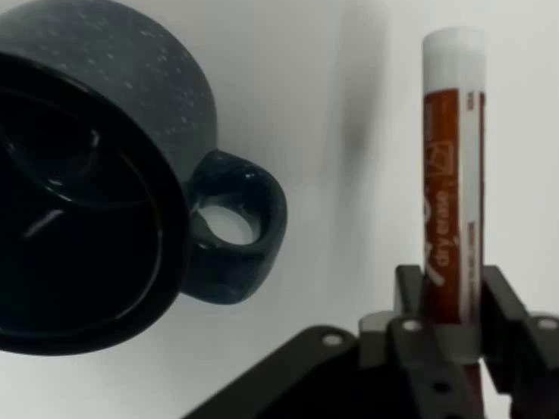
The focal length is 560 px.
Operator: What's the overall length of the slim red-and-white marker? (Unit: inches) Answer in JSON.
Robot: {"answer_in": 3.1}
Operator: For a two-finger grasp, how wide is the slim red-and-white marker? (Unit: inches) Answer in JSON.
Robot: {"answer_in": 0.6}
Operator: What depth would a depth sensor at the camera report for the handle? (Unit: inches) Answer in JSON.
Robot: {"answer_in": 8.8}
